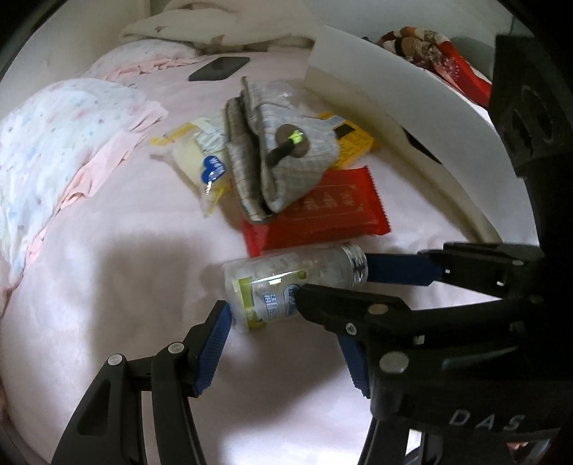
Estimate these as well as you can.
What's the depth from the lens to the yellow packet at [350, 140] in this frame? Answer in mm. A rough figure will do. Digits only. 196
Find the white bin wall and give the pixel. [393, 89]
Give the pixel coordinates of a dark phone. [218, 68]
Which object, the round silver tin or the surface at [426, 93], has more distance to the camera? not in the image
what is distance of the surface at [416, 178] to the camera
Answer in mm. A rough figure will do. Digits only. 204
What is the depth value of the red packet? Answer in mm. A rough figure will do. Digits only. 155
